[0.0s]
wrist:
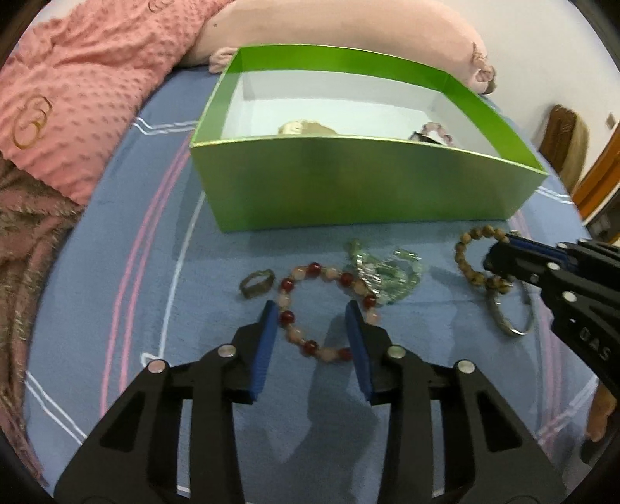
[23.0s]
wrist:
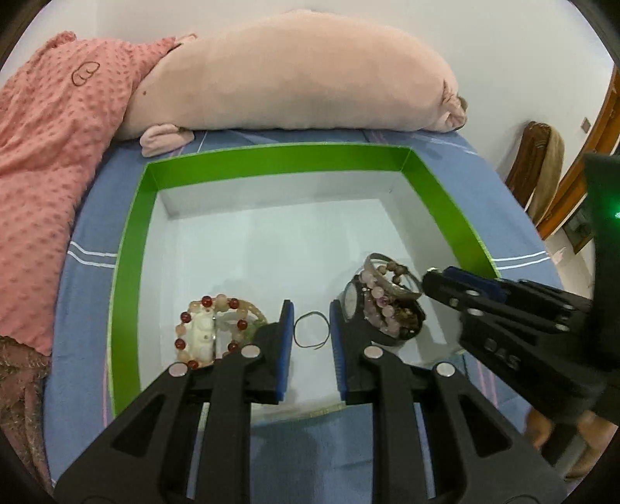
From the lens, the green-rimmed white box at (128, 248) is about thirteen centimetres away.
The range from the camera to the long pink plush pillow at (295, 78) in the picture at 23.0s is twenty-seven centimetres.
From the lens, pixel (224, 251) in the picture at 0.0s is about fourteen centimetres away.
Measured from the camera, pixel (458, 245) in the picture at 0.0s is thirteen centimetres away.
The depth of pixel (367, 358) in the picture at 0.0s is seven centimetres.
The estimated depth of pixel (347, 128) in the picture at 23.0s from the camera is thirty-eight centimetres.
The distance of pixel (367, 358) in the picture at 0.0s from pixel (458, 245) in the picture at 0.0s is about ten centimetres.
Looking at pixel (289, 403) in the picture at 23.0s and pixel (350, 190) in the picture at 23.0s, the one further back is pixel (350, 190) in the picture at 23.0s.
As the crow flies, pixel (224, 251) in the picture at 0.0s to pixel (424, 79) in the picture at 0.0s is thirty-two centimetres.
